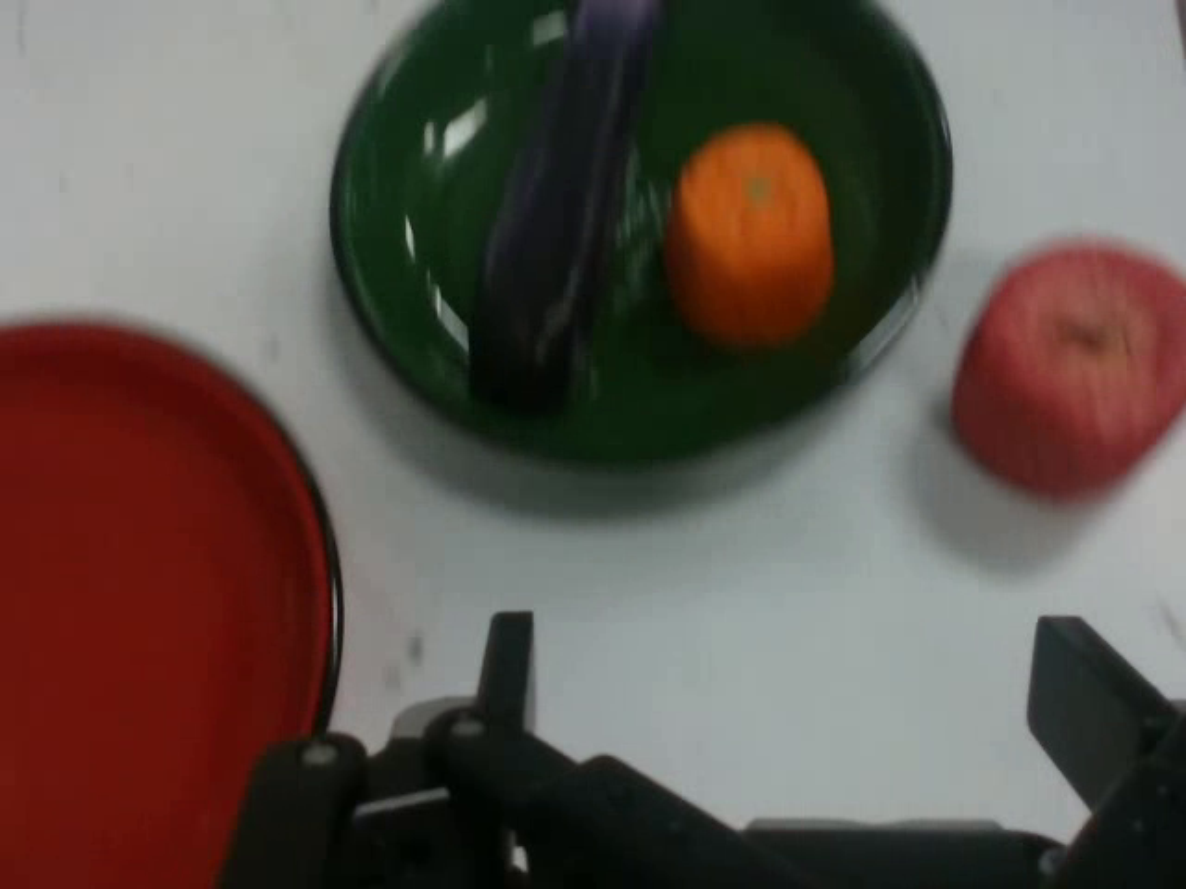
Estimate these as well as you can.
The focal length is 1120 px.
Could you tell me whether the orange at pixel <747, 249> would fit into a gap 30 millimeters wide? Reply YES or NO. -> NO
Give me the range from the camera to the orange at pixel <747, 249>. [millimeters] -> 366 millimeters
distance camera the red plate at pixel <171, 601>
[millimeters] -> 389 millimeters
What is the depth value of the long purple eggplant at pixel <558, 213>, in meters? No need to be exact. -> 0.38 meters
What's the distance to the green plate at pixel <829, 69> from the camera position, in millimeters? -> 427 millimeters
